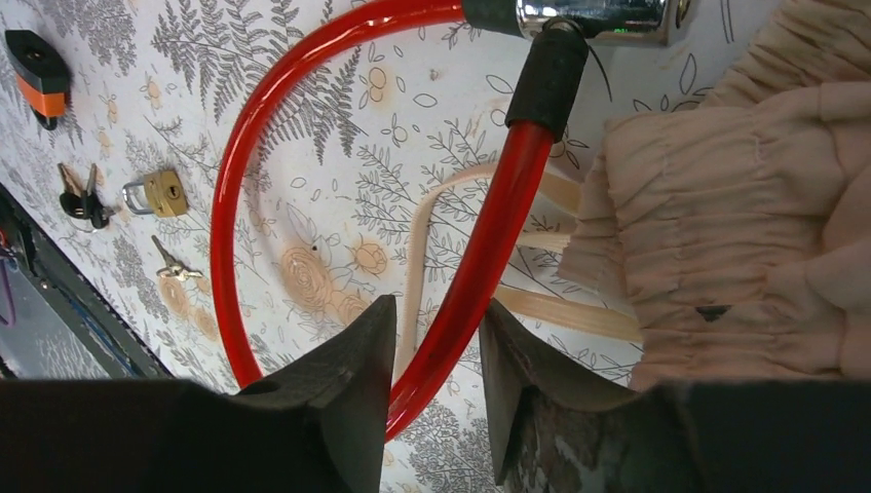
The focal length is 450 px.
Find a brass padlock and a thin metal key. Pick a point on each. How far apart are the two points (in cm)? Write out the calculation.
Brass padlock: at (161, 184), depth ≈ 28.3 cm
Thin metal key: at (177, 271), depth ≈ 33.1 cm
Offset across the image ≈ 6.1 cm
Depth offset = 33.1 - 28.3 = 4.8 cm
Straight-line distance = √(offset across the image² + depth offset²) = √(6.1² + 4.8²) = 7.8 cm
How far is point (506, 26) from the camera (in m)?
0.135
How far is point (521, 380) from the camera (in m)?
0.079
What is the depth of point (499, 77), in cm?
15.5
